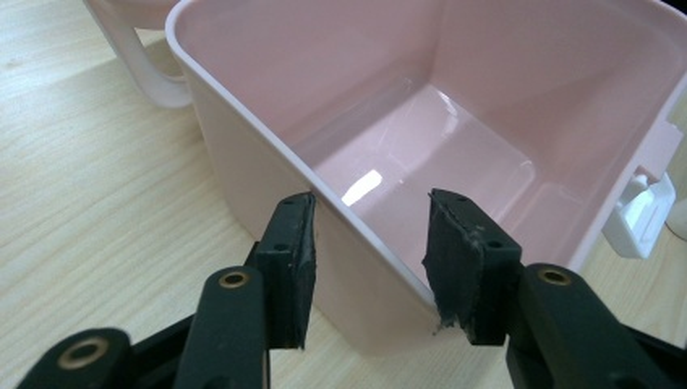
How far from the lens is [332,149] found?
10.26 inches

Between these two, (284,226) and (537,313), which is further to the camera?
(284,226)

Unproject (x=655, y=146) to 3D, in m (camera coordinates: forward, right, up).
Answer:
(0.126, 0.113, 0.017)

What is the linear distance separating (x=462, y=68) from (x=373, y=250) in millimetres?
239

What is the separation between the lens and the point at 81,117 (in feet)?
0.813

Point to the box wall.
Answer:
(245, 162)

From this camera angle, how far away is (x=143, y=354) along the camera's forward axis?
0.061 meters

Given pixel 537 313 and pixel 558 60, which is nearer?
pixel 537 313

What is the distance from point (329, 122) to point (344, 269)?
0.169m

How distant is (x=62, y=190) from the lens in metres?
0.219

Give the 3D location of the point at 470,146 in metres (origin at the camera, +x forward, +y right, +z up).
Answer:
(0.282, 0.102, 0.039)

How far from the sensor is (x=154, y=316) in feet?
0.626

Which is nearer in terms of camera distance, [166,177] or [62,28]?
[166,177]

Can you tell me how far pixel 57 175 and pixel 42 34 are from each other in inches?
5.62

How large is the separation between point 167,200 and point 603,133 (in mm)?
283

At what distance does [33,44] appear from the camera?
27.5 cm

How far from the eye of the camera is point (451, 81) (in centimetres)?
29.4

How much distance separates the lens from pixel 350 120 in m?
0.275
